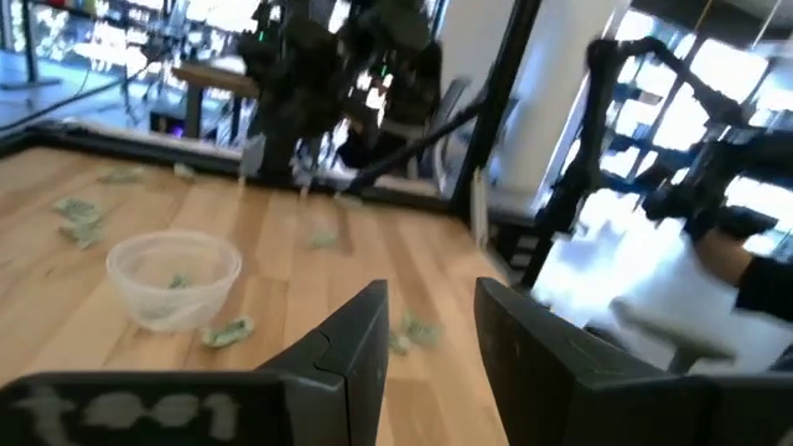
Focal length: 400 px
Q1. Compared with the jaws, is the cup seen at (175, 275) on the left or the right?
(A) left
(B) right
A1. (A)

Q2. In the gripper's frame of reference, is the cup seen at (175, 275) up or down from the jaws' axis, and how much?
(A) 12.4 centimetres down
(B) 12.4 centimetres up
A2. (A)

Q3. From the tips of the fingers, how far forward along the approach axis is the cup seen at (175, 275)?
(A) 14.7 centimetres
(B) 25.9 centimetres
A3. (B)

